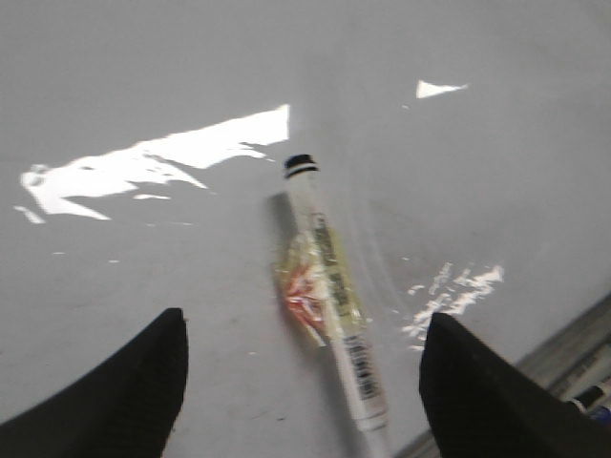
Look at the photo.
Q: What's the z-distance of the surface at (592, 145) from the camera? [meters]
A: 0.320
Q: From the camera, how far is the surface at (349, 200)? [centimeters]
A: 23.9
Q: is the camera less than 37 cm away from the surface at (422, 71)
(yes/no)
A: Yes.
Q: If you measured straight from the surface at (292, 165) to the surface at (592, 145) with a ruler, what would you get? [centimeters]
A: 22.6
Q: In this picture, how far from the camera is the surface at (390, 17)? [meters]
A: 0.295
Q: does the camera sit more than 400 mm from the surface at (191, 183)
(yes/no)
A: No.
